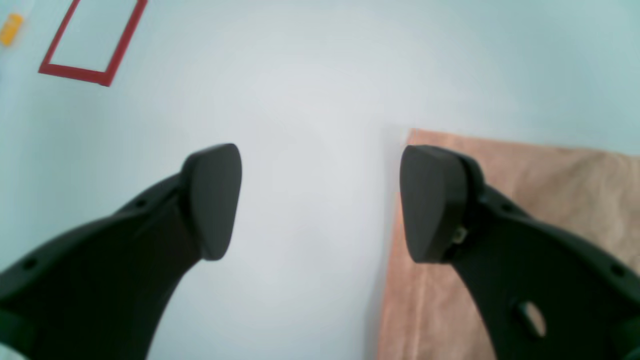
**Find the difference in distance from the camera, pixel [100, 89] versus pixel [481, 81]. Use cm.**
Roughly 6.0 cm

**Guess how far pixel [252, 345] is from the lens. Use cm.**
Roughly 15.6 cm

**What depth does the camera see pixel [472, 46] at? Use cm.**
Roughly 17.0 cm

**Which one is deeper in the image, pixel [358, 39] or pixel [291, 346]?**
Pixel [358, 39]

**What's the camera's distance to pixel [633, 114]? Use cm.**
Roughly 14.2 cm

